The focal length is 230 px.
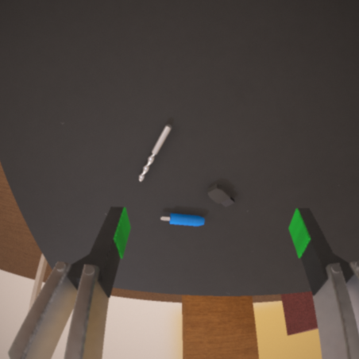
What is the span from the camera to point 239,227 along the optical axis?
0.969 ft

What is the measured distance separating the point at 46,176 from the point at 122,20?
0.581 feet

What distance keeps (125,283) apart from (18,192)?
33.2 centimetres

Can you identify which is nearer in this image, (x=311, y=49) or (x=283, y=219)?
(x=311, y=49)

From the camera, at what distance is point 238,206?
10.28 inches

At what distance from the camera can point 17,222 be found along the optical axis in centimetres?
206.2

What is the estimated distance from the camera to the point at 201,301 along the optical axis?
2.234m

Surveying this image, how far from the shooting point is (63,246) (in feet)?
1.142

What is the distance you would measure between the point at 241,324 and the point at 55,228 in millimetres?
2508

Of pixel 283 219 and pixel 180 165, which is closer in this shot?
pixel 180 165

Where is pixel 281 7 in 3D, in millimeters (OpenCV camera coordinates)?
(63, -109, 109)

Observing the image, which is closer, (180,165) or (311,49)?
(311,49)

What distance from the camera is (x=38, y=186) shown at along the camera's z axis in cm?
23.5

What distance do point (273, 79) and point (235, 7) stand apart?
59 mm

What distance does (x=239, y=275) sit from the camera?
1.440ft

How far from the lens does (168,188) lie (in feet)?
0.778

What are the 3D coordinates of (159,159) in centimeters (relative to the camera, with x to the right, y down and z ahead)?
(-1.8, -1.7, 20.8)
